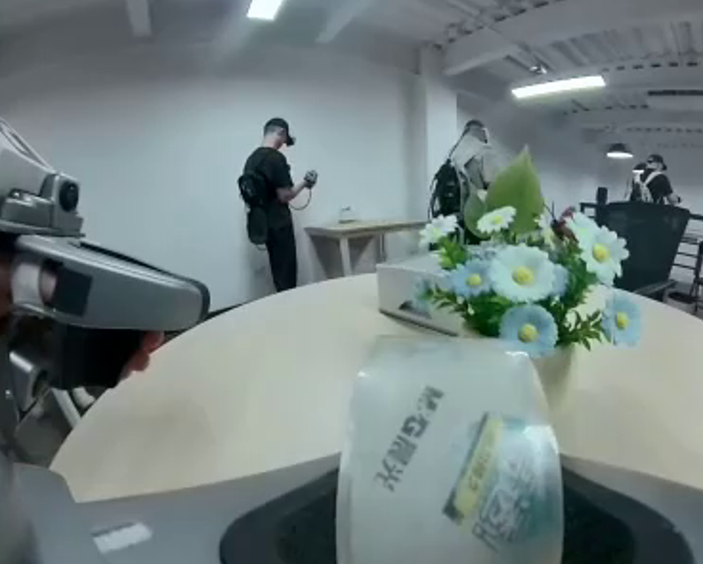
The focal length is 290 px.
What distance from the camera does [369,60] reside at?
302.1 centimetres

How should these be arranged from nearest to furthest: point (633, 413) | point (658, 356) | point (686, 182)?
point (633, 413), point (658, 356), point (686, 182)

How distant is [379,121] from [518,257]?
366.7 centimetres

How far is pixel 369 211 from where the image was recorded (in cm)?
349.9

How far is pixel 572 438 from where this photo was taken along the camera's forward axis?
0.17 metres

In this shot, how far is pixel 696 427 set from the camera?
113 millimetres

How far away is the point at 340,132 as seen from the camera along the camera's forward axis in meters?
3.15

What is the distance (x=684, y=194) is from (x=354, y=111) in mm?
5161

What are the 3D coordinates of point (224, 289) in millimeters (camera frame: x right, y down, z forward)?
(-1301, 61, 3049)

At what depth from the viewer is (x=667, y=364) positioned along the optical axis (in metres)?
0.20

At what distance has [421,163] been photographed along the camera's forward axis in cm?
347.6

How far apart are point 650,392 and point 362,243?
344.9cm

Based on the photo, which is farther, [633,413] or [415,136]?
[415,136]

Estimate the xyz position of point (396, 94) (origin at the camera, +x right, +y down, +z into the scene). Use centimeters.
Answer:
(40.7, -229.0, 325.9)

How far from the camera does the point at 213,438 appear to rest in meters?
0.27

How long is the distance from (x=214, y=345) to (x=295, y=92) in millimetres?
3143

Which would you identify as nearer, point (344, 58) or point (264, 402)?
point (264, 402)

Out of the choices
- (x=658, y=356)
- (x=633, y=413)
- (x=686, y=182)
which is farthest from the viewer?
(x=686, y=182)

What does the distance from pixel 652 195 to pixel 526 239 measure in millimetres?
3348

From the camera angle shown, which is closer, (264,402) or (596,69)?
(264,402)

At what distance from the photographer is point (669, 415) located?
0.459 ft

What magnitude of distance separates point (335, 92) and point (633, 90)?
12.955 ft

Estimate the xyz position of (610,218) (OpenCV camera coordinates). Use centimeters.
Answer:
(121.3, -35.6, 101.4)
